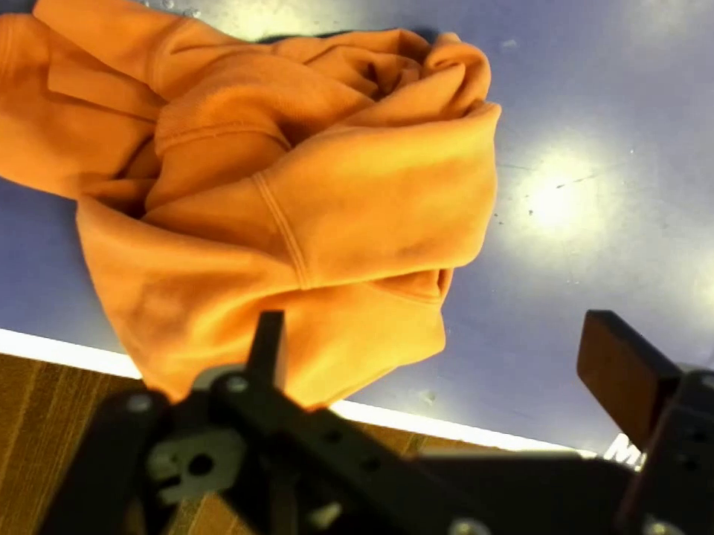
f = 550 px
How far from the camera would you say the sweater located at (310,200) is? 327mm
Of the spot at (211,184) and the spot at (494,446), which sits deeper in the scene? The spot at (494,446)
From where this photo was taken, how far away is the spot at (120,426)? 98mm
